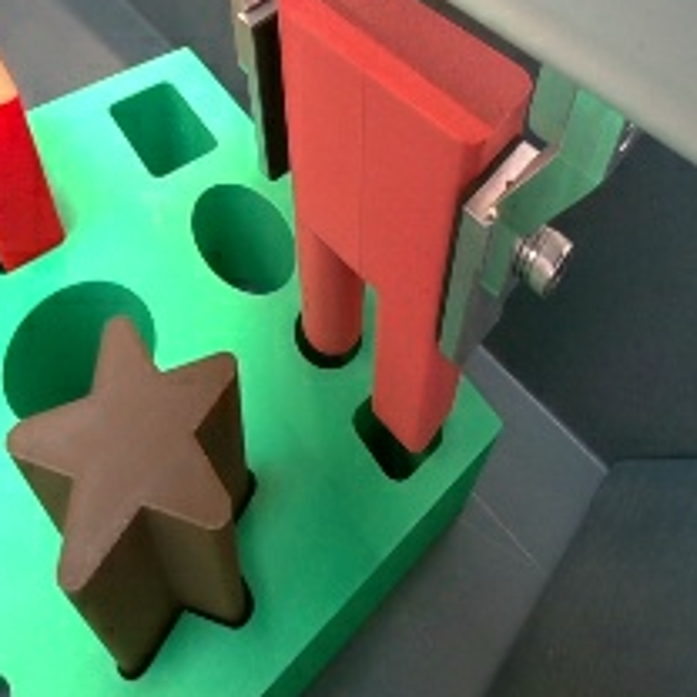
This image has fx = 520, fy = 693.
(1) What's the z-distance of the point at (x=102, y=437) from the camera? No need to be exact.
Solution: 12 centimeters.
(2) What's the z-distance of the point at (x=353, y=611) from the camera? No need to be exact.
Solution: 18 centimeters.
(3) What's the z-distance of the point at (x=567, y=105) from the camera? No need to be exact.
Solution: 9 centimeters.
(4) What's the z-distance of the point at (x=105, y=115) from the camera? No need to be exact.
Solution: 25 centimeters.
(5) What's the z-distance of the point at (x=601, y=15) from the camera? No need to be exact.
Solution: 7 centimeters.
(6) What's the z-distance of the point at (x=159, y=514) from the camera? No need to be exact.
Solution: 12 centimeters.
